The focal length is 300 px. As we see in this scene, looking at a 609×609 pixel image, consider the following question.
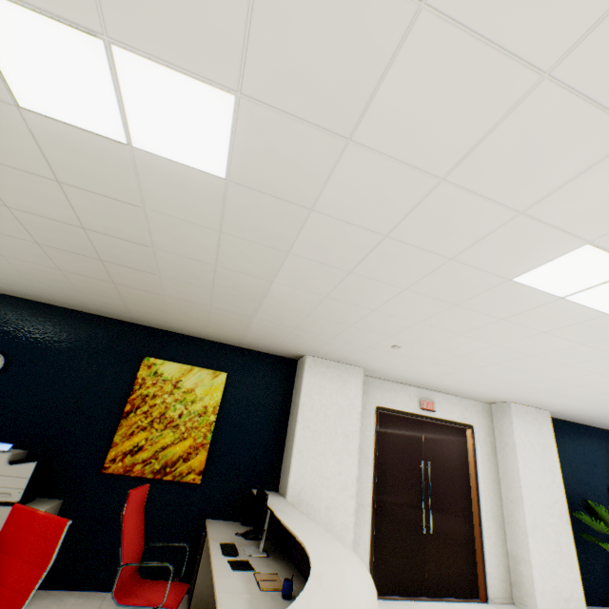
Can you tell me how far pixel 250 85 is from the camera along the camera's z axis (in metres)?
1.21

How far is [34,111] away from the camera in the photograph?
4.80 feet

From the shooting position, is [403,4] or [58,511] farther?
[58,511]

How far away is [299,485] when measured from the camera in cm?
399

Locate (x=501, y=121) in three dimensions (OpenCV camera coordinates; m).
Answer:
(0.78, -0.72, 1.20)

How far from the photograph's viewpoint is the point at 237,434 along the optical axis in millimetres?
4340

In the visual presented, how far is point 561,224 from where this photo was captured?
5.36 feet

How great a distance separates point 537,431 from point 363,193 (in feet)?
20.7

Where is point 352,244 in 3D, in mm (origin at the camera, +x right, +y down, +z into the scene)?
(322, -405, 2041)

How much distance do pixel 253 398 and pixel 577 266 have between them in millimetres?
4000

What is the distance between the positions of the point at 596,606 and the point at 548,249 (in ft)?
23.7

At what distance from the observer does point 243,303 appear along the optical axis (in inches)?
126

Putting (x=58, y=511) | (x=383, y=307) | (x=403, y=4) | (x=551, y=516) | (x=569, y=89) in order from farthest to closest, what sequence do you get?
(x=551, y=516) > (x=58, y=511) > (x=383, y=307) > (x=569, y=89) > (x=403, y=4)

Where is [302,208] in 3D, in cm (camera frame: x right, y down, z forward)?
(-1, -57, 181)

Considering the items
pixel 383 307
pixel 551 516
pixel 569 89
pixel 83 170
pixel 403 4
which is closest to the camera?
pixel 403 4

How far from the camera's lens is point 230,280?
277 cm

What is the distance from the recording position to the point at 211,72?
3.91 ft

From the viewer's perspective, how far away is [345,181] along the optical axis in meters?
1.58

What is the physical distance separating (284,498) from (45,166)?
404cm

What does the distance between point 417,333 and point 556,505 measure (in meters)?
4.70

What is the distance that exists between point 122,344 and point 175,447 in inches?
62.9

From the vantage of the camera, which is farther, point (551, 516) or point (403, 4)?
point (551, 516)

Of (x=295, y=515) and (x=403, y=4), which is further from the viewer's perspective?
(x=295, y=515)
